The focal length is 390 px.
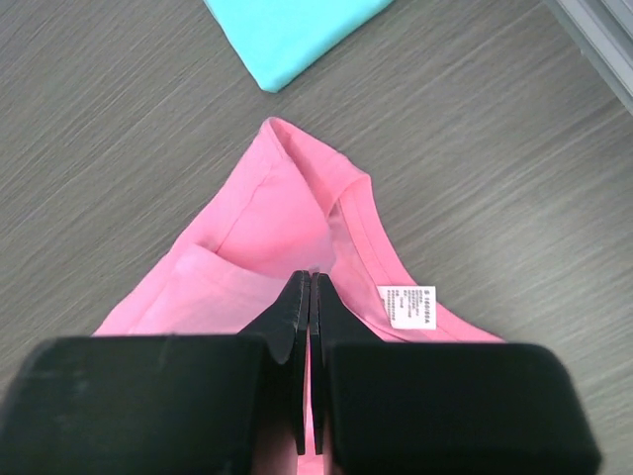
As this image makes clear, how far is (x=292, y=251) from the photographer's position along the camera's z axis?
0.27 m

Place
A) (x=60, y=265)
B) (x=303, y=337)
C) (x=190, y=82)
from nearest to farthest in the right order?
(x=303, y=337) < (x=190, y=82) < (x=60, y=265)

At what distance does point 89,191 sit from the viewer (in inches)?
13.78

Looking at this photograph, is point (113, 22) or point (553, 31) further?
point (113, 22)

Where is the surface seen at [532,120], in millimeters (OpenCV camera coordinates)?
(146, -79, 260)

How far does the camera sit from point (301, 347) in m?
0.08

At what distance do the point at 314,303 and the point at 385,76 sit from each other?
227 millimetres

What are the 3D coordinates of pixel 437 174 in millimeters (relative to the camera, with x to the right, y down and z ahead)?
(85, -44, 275)

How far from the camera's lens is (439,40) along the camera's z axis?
275mm

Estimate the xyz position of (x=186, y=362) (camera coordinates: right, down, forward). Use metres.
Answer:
(-0.011, 0.011, 0.034)

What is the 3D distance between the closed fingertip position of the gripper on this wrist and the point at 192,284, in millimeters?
141

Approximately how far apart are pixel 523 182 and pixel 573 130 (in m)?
0.05

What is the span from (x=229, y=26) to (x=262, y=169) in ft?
0.37

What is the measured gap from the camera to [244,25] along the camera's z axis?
0.942ft

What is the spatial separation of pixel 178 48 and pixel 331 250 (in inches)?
8.66

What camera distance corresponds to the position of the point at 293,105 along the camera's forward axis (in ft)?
0.99

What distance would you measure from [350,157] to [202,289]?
0.14 m

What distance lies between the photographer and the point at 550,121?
0.26m

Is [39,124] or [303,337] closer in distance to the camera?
[303,337]

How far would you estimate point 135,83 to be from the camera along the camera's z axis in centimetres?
33.8

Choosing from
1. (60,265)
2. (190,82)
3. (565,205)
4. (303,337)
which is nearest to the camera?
(303,337)

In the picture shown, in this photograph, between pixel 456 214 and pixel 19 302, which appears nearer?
pixel 456 214

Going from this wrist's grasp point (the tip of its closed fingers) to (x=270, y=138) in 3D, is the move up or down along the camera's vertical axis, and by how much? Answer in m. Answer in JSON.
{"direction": "up", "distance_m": 0.090}

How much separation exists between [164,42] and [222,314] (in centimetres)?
24.2

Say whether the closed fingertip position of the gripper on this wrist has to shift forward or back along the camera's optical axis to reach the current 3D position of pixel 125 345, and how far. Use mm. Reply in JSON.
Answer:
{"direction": "back", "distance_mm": 115}

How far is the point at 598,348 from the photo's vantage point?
0.25m

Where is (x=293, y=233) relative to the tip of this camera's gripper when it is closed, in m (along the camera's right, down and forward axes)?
(-0.015, -0.021, 0.122)
